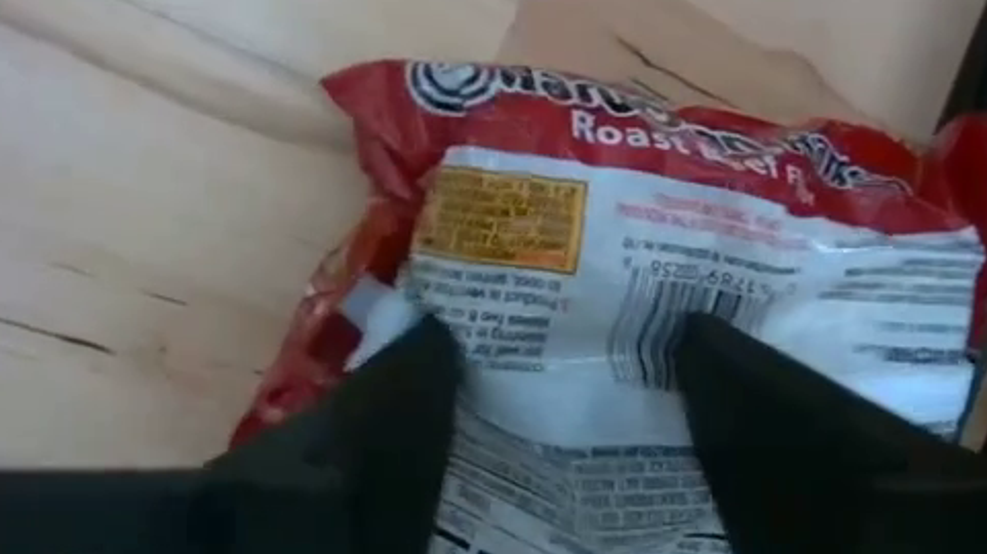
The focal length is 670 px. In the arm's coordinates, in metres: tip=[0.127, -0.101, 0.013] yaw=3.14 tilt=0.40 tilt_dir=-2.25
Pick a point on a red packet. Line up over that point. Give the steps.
Red packet: pixel (663, 306)
Where the gripper would land: (572, 344)
Offset right in the picture ≈ 0.010 m
Offset up in the picture ≈ 0.008 m
Picture right, in the arm's axes = (cos(yaw), sin(yaw)) = (cos(3.14), sin(3.14)) = (-1.000, 0.002)
Picture up, in the arm's axes = (-sin(yaw), cos(yaw)) = (-0.002, -1.000)
Move = offset right × picture right + offset up × picture up = 0.010 × (-1.000, 0.002) + 0.008 × (-0.002, -1.000) = (-0.010, -0.008) m
Target = tip + move = (0.127, -0.101) + (-0.010, -0.008) = (0.117, -0.109) m
Length of the move = √((-0.010)² + (-0.008)²) = 0.013 m
Lined up already (within 0.02 m)? 0.013 < 0.02, so yes
